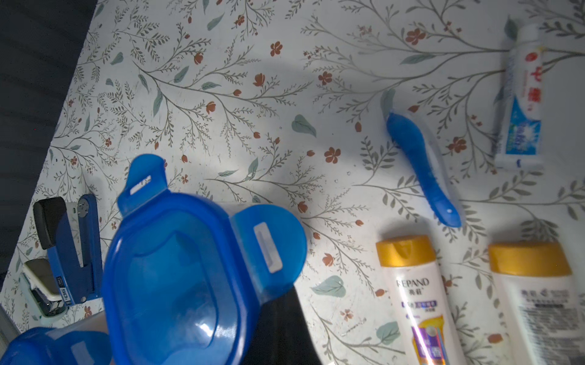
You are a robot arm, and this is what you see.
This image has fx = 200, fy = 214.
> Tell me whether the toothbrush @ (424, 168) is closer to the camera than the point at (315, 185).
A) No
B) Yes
B
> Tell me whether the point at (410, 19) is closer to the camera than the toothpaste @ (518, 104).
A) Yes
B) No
B
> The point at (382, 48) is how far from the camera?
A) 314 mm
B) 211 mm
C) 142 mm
B
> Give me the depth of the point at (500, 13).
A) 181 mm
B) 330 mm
A
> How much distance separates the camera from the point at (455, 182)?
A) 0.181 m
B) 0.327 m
A
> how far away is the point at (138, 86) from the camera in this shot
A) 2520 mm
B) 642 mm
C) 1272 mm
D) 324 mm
D
